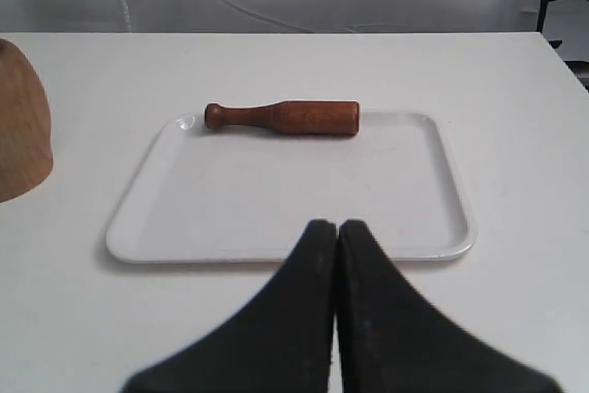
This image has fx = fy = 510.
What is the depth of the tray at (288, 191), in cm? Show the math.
Real size ≈ 27.2 cm
Opposite edges: (129, 189), (460, 185)
Apparent size = √((460 - 129)² + (189 - 185)²) = 331 px
Distance from the camera = focal length · real size / apparent size = 510 · 27.2 / 331 = 41.9 cm
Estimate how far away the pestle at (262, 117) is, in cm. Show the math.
Real size ≈ 15.0 cm
Opposite edges: (204, 116), (358, 119)
Apparent size = √((358 - 204)² + (119 - 116)²) = 154 px
Distance from the camera = focal length · real size / apparent size = 510 · 15.0 / 154 = 49.7 cm
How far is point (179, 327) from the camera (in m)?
0.31
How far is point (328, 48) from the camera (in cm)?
67.2
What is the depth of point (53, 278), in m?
0.35
